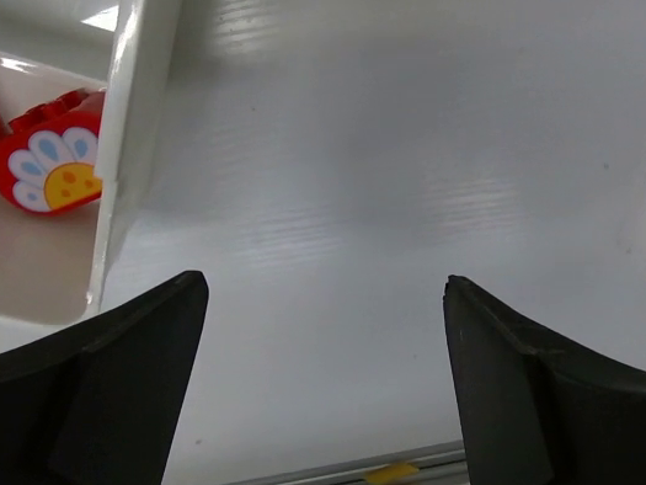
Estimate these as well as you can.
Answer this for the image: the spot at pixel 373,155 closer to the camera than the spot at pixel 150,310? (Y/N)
N
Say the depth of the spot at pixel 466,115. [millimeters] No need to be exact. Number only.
246
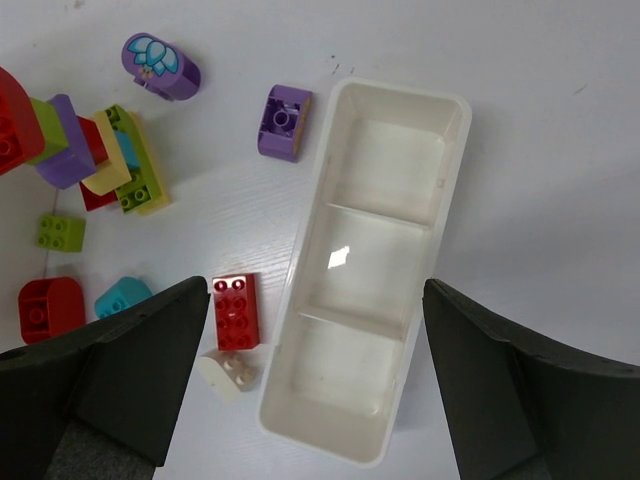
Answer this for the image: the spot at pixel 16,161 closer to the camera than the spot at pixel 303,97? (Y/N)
Y
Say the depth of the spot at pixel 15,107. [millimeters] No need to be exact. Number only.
235
